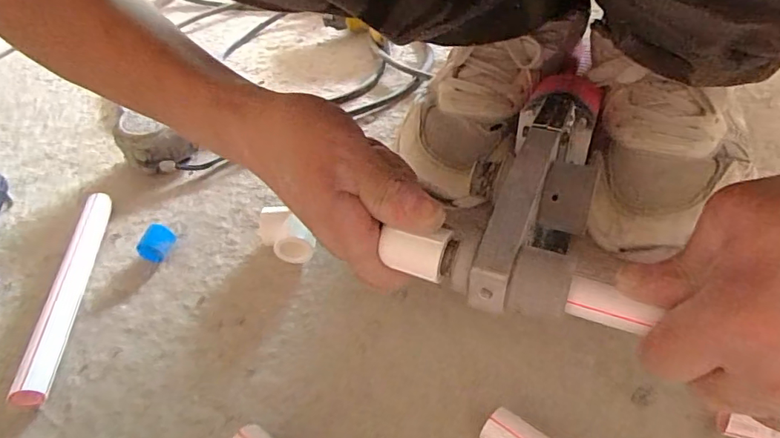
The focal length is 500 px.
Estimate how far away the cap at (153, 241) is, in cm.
39.1
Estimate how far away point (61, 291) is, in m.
0.36
